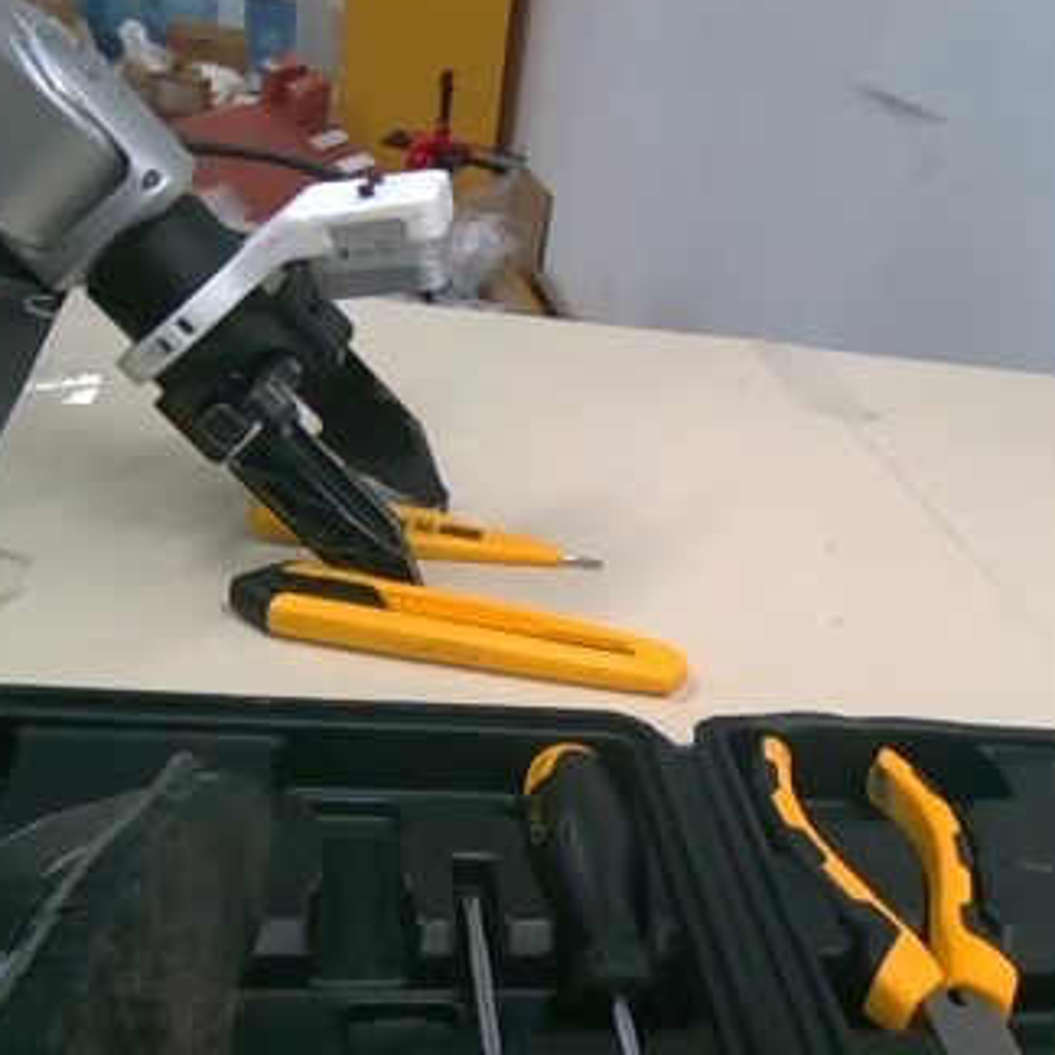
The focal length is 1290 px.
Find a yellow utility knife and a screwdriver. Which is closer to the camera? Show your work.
Yellow utility knife: at (304, 600), depth ≈ 39.1 cm
Screwdriver: at (581, 835), depth ≈ 29.5 cm
Depths: 29.5 < 39.1
Closer: screwdriver
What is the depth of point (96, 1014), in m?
0.067
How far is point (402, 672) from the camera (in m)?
0.388
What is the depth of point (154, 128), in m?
0.391
